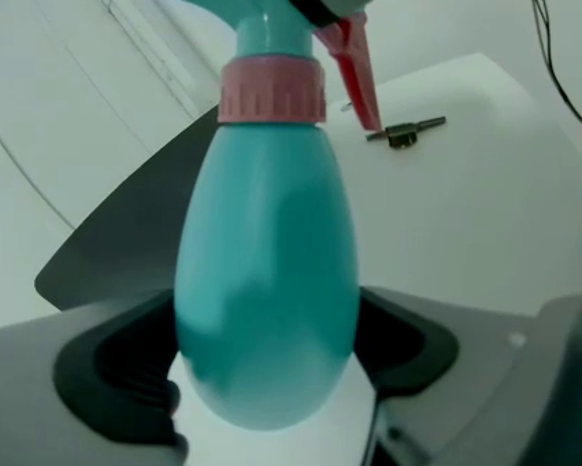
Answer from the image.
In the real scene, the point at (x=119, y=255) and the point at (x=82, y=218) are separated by 27.9 cm, point to point.
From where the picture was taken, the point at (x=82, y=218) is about 36.1 cm away.
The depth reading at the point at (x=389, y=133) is 36.7 cm.
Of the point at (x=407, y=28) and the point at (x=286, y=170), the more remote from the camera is the point at (x=407, y=28).
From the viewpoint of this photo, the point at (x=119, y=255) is 25.3 cm away.
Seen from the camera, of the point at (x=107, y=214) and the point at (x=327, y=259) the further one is the point at (x=107, y=214).
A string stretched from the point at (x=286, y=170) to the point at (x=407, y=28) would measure 81.6 cm.
